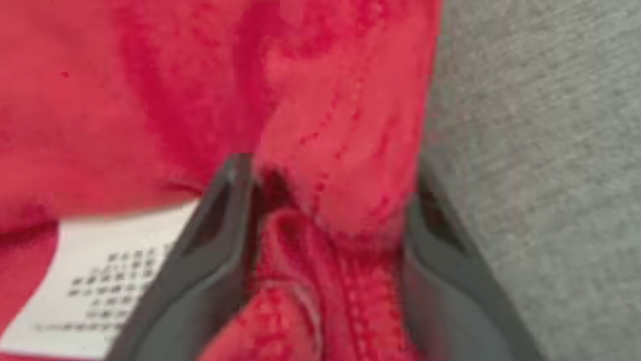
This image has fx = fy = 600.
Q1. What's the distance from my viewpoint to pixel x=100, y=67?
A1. 11.3 centimeters

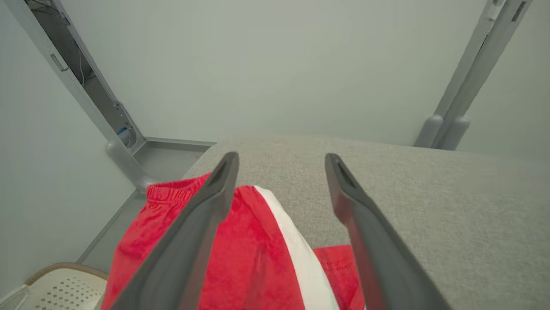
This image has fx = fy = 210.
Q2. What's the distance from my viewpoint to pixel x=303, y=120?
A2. 61.8 centimeters

